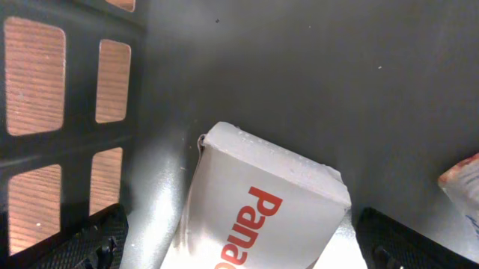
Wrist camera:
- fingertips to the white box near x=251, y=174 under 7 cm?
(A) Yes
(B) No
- (A)
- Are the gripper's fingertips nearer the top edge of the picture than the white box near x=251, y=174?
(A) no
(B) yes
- (A)
